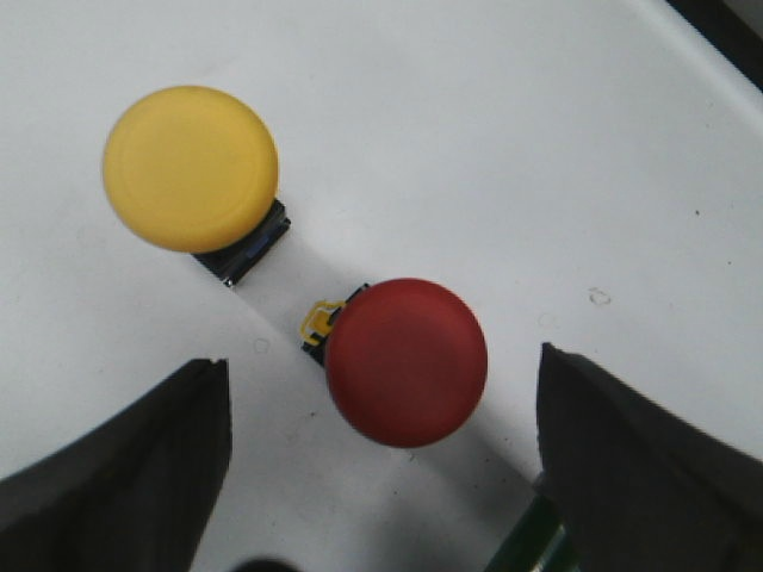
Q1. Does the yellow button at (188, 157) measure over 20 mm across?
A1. yes

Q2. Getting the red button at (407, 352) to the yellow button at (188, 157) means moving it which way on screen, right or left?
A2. left

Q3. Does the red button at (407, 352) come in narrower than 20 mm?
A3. no

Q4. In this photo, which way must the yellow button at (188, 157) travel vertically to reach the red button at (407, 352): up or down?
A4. down

